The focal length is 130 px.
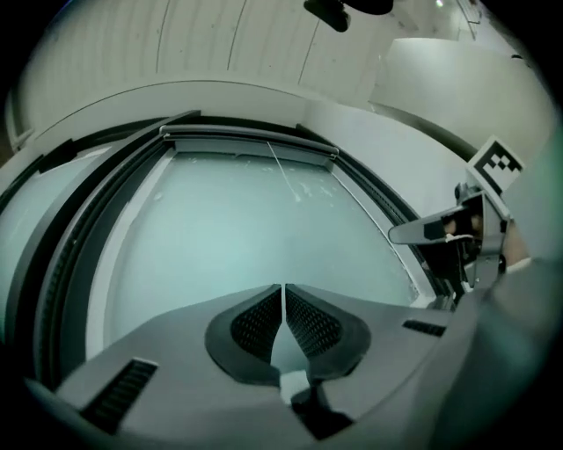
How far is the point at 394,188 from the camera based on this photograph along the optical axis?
416mm

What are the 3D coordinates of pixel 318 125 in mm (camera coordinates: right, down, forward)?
(274, -734, 852)

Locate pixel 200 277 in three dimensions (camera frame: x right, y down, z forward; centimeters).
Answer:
(-13.0, 8.8, 18.5)

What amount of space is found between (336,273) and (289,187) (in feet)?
0.965

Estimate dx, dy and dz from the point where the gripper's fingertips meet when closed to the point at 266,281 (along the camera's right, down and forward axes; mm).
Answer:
(-32, 45, 99)

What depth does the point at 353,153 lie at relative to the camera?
1.951ft

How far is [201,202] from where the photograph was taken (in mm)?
290

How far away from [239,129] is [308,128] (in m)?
0.785

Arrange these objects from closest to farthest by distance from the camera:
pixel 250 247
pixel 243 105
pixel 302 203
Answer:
1. pixel 250 247
2. pixel 302 203
3. pixel 243 105

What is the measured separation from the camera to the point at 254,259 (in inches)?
9.12

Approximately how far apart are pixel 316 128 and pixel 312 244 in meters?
0.995

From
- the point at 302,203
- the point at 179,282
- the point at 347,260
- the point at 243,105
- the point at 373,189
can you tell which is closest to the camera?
the point at 179,282

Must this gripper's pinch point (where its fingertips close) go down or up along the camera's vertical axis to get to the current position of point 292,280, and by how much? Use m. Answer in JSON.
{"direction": "down", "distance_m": 0.049}

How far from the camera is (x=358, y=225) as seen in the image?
1.262 ft

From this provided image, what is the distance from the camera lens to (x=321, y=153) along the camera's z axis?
23.17 inches

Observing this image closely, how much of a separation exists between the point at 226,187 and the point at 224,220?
4.84 inches

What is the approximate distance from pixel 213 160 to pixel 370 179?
2.044 ft

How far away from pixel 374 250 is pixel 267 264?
0.992 ft

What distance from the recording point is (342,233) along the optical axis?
33.8cm

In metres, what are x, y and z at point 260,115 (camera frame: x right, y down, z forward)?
(-0.177, -0.918, 0.952)

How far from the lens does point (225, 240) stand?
242mm

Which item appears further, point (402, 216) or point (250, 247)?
point (402, 216)

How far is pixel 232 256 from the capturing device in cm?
22.5

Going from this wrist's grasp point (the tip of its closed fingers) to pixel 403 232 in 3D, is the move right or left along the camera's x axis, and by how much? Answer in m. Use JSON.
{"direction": "right", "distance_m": 0.146}

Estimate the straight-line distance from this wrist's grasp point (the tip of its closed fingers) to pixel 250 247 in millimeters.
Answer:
151

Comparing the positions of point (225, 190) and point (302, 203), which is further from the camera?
point (302, 203)

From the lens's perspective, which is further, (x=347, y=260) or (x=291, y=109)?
(x=291, y=109)
